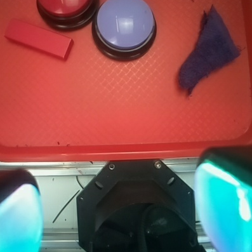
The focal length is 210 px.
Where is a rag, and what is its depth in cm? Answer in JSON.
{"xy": [208, 49], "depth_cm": 28.1}
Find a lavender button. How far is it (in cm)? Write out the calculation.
Pixel: (124, 23)
Opposite edges: (94, 23), (155, 23)
Apparent span = 155 - 94 = 61 px
Real span ≈ 7.7 cm
Depth = focal length · real span / apparent span = 210 · 7.7 / 61 = 26.5 cm
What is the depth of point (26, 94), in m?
0.288
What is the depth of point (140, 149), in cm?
27.7
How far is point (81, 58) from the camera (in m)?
0.292
